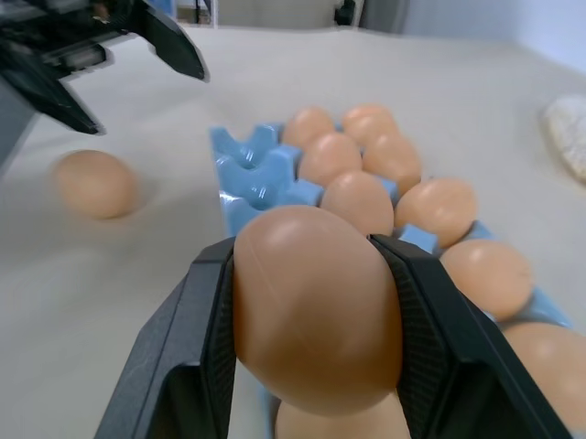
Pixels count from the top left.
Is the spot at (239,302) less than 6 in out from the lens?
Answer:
yes
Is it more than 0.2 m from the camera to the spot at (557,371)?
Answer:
no
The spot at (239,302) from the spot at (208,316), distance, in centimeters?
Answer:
Straight line: 1.4 cm.
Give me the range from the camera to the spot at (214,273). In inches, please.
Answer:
About 2.9 in.
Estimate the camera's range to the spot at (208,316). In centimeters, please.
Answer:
Somewhere near 6.3 cm.
